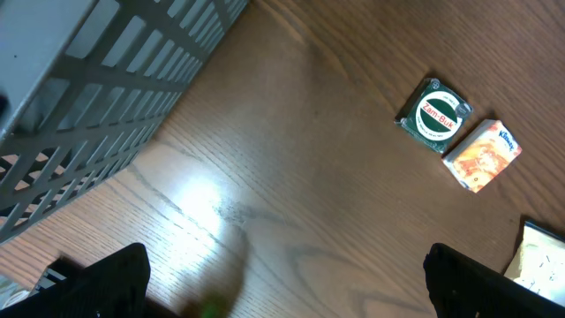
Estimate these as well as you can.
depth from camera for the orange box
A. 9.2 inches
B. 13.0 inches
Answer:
B. 13.0 inches
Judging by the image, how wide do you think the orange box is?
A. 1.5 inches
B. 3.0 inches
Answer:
B. 3.0 inches
